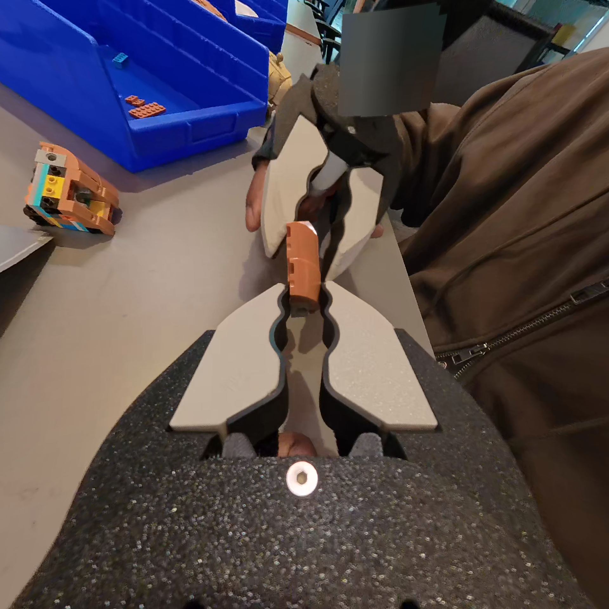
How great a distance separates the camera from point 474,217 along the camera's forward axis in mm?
294

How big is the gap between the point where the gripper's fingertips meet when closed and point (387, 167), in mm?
117

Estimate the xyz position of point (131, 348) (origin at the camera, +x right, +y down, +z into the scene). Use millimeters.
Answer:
(-114, 29, 168)

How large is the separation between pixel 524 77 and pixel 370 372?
1.351ft

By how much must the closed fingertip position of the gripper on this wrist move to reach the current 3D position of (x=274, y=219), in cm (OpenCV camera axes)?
(-1.6, -3.9, 0.1)

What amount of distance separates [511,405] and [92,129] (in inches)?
17.44

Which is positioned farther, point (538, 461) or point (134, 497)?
point (538, 461)

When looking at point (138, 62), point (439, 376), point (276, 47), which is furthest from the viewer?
point (276, 47)

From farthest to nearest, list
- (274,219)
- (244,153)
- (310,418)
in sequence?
(244,153), (310,418), (274,219)

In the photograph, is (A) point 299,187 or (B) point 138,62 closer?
(A) point 299,187

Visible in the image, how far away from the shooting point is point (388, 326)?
0.313 ft

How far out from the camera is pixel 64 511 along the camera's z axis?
0.119m

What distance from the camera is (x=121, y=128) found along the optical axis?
8.48 inches

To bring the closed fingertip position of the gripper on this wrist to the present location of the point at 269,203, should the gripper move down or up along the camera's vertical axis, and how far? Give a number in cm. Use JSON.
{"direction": "up", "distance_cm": 4.9}

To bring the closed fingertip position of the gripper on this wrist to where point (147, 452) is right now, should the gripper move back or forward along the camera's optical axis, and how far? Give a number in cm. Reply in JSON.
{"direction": "back", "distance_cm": 8.7}

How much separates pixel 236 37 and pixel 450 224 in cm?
34.2

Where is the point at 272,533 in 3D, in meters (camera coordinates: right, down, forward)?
(-0.005, 0.038, 0.043)

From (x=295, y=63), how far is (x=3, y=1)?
906 mm

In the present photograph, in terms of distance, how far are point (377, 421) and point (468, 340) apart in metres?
0.225

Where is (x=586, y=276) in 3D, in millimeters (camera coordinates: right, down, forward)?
(210, -21, 191)

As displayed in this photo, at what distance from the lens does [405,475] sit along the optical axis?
0.164 ft

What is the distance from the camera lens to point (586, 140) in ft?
0.691

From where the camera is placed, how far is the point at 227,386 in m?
0.073

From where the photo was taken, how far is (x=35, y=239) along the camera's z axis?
0.179 meters

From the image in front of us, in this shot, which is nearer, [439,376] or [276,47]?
[439,376]

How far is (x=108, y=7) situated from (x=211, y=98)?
18.0 centimetres

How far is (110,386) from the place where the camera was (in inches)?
6.00
